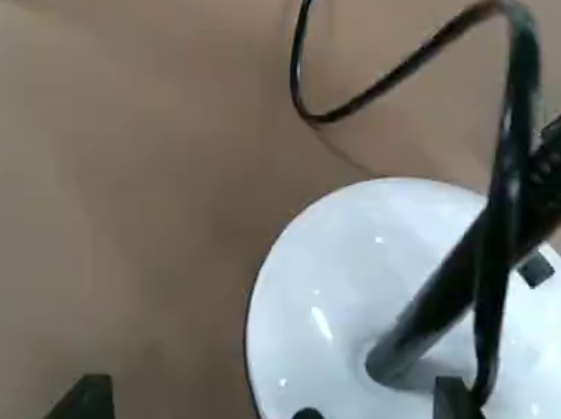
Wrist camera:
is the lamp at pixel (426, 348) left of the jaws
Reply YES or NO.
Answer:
NO
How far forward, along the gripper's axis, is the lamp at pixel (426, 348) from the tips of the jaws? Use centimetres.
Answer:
0.6 cm
